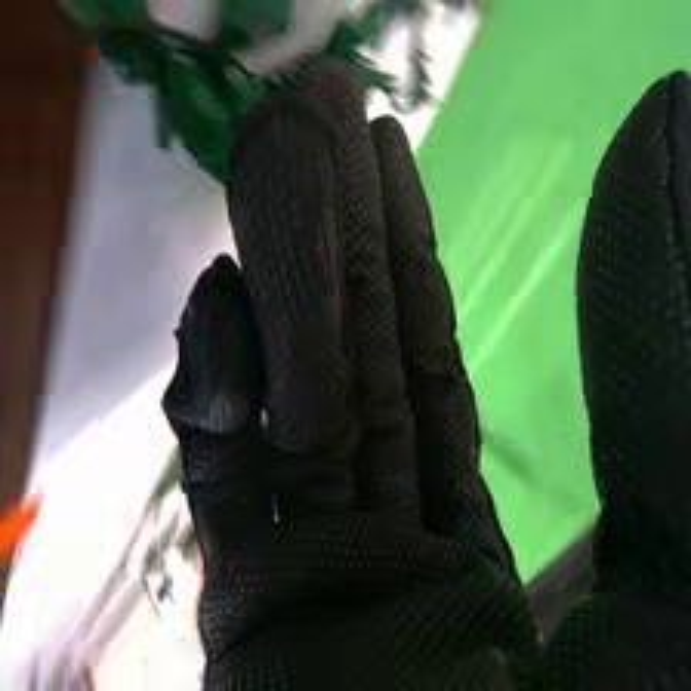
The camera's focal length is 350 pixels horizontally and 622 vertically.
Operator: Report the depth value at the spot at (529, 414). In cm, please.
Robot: 134.8 cm
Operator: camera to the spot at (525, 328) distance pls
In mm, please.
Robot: 1307 mm
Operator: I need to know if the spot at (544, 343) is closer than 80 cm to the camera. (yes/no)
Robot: no
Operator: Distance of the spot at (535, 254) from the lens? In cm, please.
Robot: 125.7 cm
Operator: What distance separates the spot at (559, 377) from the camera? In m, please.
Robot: 1.298 m
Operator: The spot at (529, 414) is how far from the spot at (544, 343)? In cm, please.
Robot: 16.6 cm
